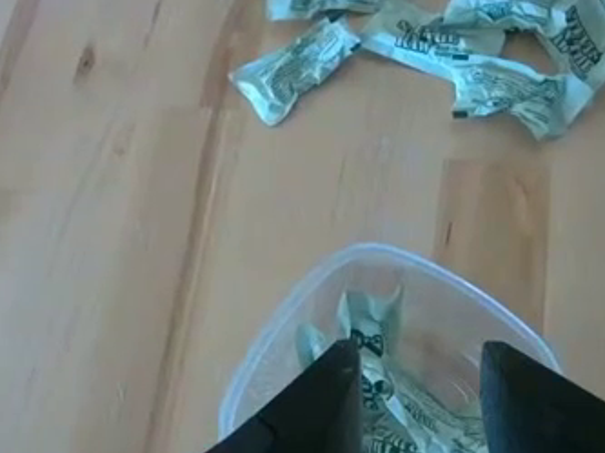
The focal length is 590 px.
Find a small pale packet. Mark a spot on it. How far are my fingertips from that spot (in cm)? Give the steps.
Where the fingertips would meet: at (423, 366), depth ≈ 11.0 cm
Small pale packet: at (502, 86), depth ≈ 23.5 cm
Ahead = object depth − fingertip depth = 23.5 − 11.0 = 12.5 cm
Right of the fingertips ≈ 4.3 cm
Down from the fingertips ≈ -9.0 cm
Straight-line distance = √(ahead² + right² + down²) = √(12.5² + 4.3² + (-9.0)²) = 16.0 cm
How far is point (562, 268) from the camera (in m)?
0.223
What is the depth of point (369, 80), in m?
0.256
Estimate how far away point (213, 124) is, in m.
0.257
